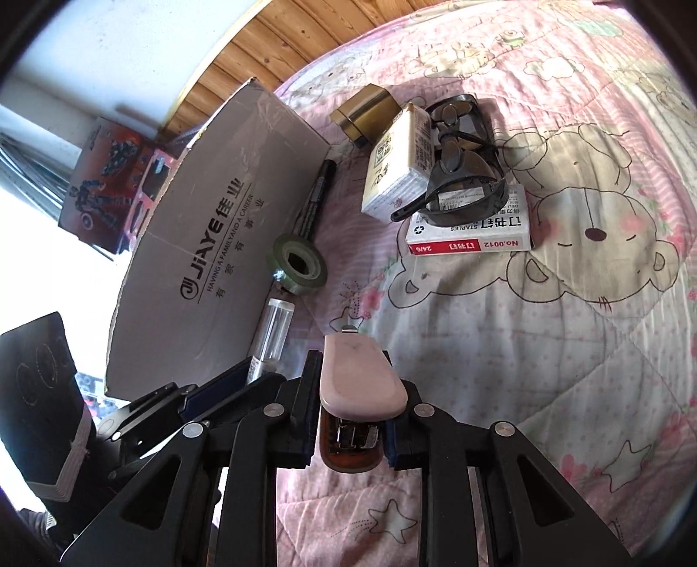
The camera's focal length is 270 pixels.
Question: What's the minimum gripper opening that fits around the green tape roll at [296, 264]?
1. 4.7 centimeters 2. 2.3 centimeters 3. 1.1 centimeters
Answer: 1. 4.7 centimeters

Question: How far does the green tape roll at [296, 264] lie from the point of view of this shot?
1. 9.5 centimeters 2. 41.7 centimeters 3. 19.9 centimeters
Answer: 3. 19.9 centimeters

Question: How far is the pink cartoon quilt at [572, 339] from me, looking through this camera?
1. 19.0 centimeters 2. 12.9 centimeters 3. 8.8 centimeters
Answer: 3. 8.8 centimeters

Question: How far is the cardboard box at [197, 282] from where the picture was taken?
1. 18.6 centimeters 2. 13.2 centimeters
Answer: 1. 18.6 centimeters

